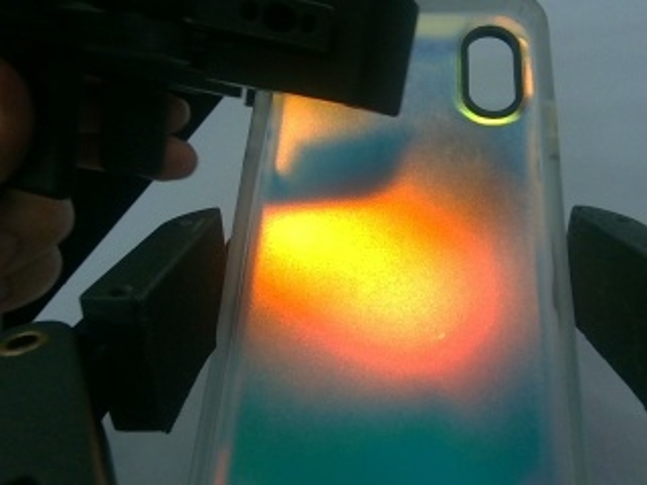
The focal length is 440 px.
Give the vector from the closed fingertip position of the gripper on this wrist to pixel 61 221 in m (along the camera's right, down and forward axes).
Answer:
(-0.097, -0.013, 0.027)

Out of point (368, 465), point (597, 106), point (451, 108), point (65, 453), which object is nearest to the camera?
point (65, 453)

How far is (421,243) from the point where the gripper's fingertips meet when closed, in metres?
0.026

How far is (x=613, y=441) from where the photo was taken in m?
0.120

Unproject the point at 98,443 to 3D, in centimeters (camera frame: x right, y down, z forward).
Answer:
(-2.5, 2.3, 5.2)

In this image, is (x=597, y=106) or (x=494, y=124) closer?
(x=494, y=124)

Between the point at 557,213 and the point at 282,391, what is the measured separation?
0.062 meters

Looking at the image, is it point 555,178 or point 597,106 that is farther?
point 597,106

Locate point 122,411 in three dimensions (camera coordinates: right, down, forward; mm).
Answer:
(-33, 28, 75)

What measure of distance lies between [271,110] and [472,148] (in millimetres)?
44

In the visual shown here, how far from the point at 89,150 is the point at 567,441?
0.160 meters

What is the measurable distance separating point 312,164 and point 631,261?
64 mm

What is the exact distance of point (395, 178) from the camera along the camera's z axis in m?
0.091

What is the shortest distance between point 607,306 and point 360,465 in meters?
0.055

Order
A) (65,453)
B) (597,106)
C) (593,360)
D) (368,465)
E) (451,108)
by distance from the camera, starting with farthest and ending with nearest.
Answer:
(597,106), (593,360), (451,108), (368,465), (65,453)

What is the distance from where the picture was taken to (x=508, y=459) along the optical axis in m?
0.069

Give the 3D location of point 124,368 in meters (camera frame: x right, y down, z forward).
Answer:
(-0.031, 0.020, 0.073)

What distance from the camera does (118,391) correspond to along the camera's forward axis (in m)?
0.074

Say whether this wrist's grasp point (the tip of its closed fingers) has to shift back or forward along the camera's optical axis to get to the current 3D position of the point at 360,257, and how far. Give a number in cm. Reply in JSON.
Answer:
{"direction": "back", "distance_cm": 2.5}

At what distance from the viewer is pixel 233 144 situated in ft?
1.238

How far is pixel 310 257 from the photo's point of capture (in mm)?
87

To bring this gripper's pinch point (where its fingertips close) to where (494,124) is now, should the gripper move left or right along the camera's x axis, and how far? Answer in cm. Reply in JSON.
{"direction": "right", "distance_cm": 1.8}

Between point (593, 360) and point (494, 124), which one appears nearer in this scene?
point (494, 124)

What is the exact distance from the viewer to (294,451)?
0.243 ft

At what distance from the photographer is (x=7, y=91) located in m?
0.109

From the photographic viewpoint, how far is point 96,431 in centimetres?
5.3
